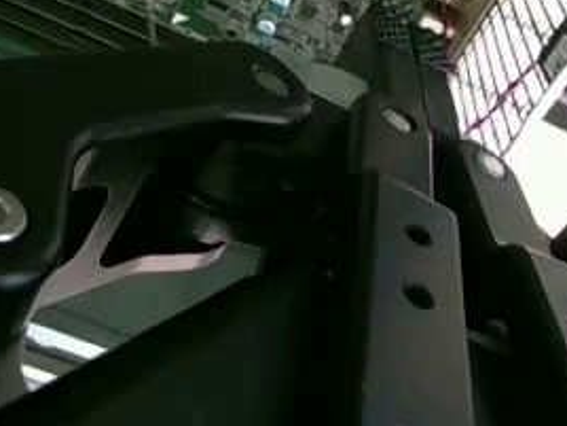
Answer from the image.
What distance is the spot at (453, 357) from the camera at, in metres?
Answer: The camera is 0.077 m from the spot at (453, 357).
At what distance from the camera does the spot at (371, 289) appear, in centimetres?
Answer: Approximately 8.1 cm.
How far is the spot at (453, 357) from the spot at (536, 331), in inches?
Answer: I get 0.7 in.
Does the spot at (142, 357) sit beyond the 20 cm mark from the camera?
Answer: No.
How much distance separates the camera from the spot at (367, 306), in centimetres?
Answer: 7.9 cm or so.
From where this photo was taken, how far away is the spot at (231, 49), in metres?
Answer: Somewhere near 0.114 m.
